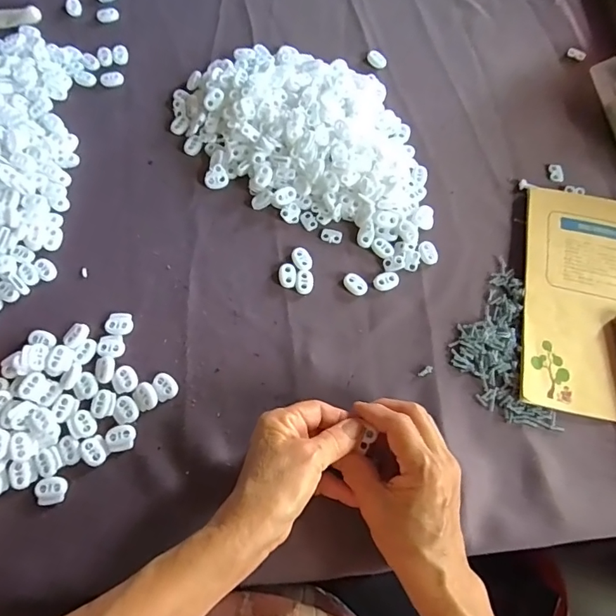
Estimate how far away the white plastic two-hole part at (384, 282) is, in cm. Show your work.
Edge pixels: (372, 281), (399, 281)
Actual size ≈ 2.3 cm
Size in pixels = 399 − 372 = 27 px
Focal length ≈ 460 px
Distance = focal length × actual size / size in pixels = 460 × 2.3 / 27 = 39.2 cm
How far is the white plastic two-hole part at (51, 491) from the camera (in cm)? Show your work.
Edge pixels: (33, 489), (68, 489)
Actual size ≈ 2.6 cm
Size in pixels = 68 − 33 = 35 px
Distance = focal length × actual size / size in pixels = 460 × 2.6 / 35 = 34.2 cm
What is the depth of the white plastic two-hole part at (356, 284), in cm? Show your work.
Edge pixels: (345, 275), (364, 294)
Actual size ≈ 2.4 cm
Size in pixels = √((364 − 345)² + (294 − 275)²) = 27 px
Distance = focal length × actual size / size in pixels = 460 × 2.4 / 27 = 40.9 cm
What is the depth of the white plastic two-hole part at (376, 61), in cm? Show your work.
Edge pixels: (368, 52), (384, 68)
Actual size ≈ 2.5 cm
Size in pixels = √((384 − 368)² + (68 − 52)²) = 23 px
Distance = focal length × actual size / size in pixels = 460 × 2.5 / 23 = 50.0 cm
